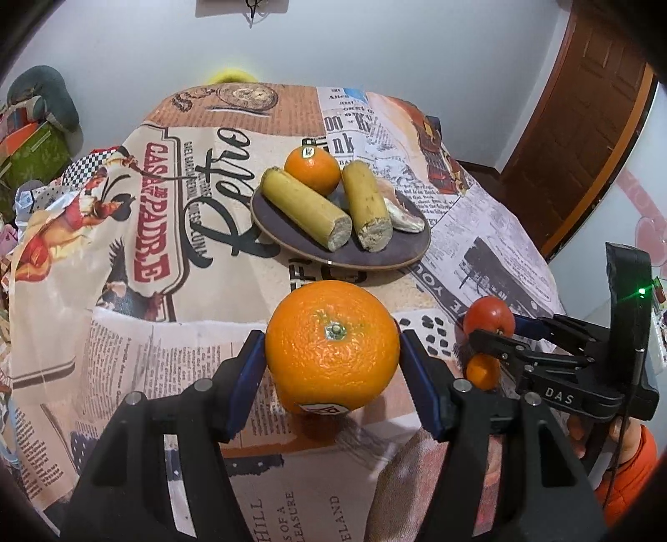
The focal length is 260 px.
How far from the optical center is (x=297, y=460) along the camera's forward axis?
128 mm

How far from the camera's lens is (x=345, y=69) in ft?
3.310

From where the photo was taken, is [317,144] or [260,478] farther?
[317,144]

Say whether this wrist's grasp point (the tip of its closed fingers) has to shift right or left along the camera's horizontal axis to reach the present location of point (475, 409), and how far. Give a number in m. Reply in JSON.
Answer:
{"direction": "right", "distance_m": 0.043}

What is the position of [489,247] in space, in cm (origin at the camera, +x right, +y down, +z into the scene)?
(20.9, -2.9, 30.0)

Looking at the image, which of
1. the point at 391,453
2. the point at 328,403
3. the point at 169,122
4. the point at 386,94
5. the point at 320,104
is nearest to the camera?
the point at 328,403

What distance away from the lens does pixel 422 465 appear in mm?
131

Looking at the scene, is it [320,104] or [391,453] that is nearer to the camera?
[391,453]

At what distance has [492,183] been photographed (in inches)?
70.77

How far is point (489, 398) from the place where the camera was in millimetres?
67

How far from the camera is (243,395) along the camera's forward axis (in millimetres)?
78

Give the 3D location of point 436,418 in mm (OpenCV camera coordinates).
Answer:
(32, 46, 65)

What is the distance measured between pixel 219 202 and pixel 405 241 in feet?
0.684

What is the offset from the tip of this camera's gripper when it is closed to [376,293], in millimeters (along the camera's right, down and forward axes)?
(38, -13, 94)

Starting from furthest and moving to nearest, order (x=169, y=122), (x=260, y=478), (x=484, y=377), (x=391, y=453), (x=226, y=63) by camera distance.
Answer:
(x=226, y=63) > (x=169, y=122) > (x=484, y=377) > (x=391, y=453) > (x=260, y=478)

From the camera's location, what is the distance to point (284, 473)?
12.0 centimetres

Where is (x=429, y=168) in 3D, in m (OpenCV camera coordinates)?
(0.159, -0.169, 0.386)

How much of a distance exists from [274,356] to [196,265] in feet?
0.487

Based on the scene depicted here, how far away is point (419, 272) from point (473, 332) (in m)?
0.090

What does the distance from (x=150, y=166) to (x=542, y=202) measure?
2250 millimetres

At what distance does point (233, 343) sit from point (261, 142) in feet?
1.054

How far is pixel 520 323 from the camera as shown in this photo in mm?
187

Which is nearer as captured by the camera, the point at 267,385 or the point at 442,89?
the point at 267,385

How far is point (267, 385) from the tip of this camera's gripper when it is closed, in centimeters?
7.0

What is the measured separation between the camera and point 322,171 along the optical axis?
0.865 feet

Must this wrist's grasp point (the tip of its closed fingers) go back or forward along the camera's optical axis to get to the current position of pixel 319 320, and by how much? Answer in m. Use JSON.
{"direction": "back", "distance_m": 0.030}

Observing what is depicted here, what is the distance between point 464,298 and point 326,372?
0.210 m
